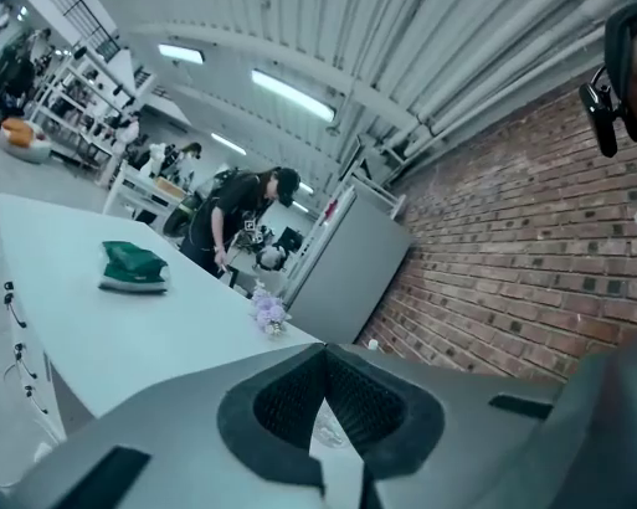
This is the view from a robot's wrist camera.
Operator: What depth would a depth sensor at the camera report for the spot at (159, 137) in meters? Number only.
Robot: 3.67
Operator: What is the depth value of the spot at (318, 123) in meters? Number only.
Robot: 2.63
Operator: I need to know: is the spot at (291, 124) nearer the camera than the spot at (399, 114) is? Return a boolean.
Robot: false
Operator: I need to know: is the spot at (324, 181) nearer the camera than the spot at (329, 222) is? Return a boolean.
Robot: false
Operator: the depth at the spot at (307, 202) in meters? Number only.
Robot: 4.22
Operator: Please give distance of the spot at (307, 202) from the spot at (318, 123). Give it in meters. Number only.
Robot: 1.85
